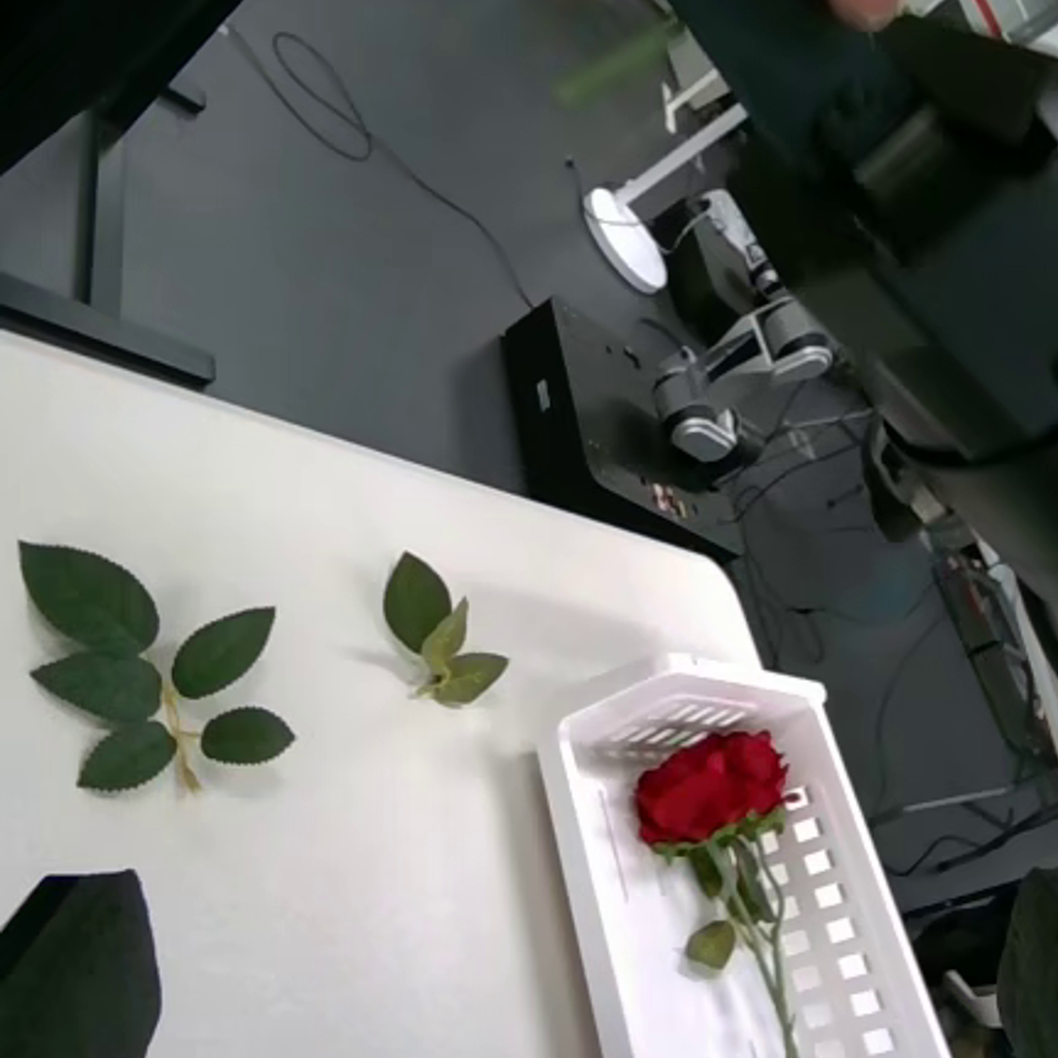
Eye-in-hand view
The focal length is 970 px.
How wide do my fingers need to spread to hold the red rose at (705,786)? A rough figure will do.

Close to 6 cm.

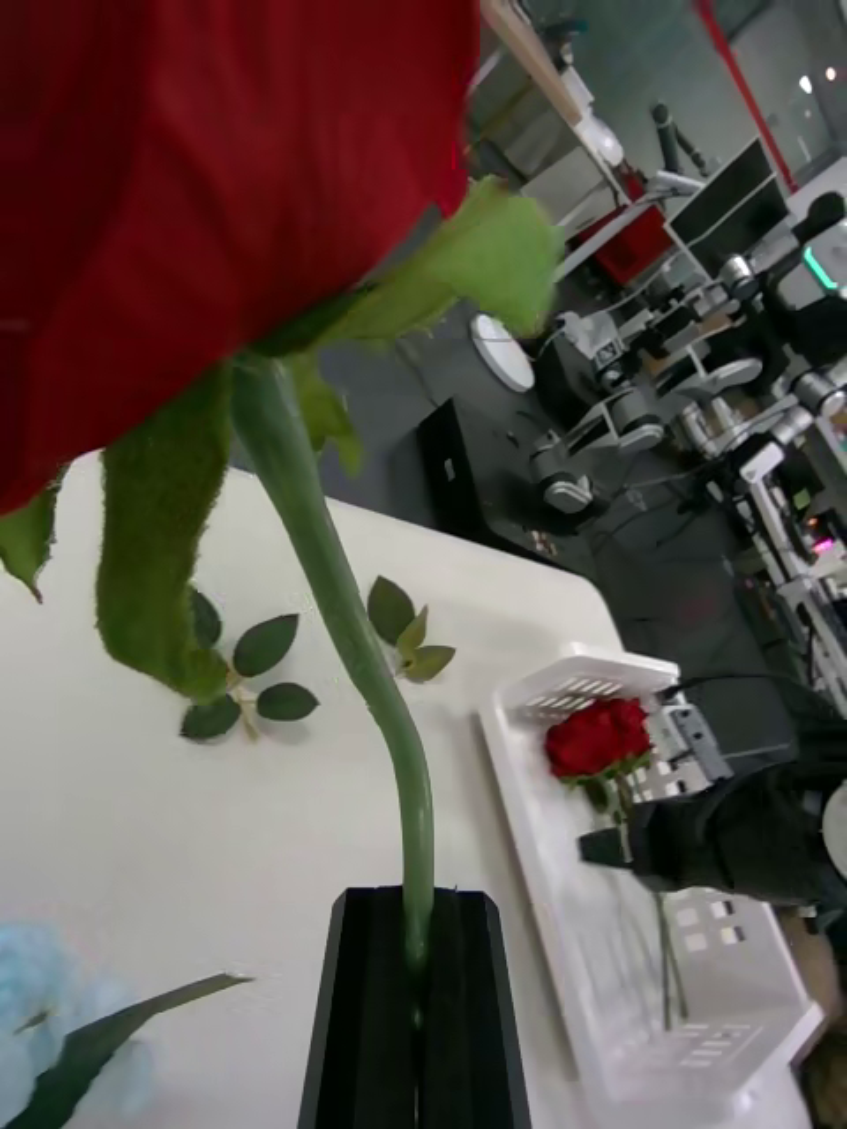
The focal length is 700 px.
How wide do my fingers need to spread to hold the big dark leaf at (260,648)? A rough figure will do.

Close to 3 cm.

